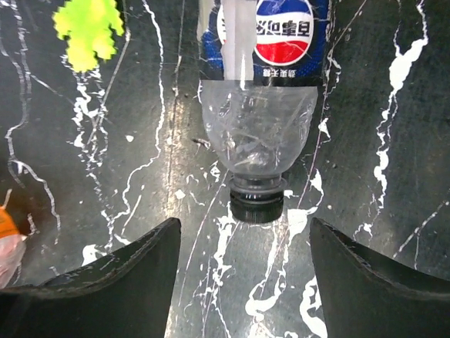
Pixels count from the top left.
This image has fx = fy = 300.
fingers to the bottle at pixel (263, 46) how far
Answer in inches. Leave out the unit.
3.2
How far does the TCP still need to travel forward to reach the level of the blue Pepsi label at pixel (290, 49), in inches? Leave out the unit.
1.3
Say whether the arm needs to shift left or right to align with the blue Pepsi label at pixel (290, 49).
right
